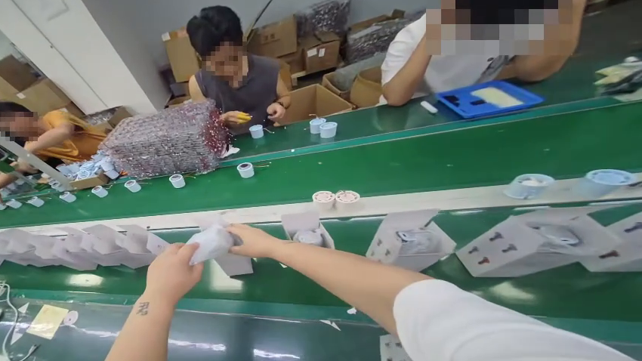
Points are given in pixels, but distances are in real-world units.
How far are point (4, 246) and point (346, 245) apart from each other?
121.0 cm

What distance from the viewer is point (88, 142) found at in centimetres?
129.6

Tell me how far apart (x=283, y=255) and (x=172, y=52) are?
3402 mm

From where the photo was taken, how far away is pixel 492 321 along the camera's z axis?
23.4 cm

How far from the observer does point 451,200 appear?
82.7cm

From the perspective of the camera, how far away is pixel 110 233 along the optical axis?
0.451m

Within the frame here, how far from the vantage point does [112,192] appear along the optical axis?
2.953ft

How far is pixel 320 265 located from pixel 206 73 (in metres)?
1.162

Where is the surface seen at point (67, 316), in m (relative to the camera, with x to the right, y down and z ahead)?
(-0.712, 0.537, 0.403)

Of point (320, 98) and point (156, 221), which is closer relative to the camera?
point (156, 221)

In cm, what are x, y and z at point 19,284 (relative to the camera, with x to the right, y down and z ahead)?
(-121.8, 56.4, 51.1)

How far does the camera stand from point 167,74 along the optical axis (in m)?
3.076

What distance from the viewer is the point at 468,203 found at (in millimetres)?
837

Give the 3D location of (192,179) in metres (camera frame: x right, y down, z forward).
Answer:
(-0.498, -0.028, 0.914)

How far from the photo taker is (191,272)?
0.304 metres

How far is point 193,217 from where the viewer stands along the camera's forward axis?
51.6 cm

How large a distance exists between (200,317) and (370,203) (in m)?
0.609

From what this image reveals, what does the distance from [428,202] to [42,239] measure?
44.60 inches

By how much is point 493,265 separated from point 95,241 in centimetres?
89.5
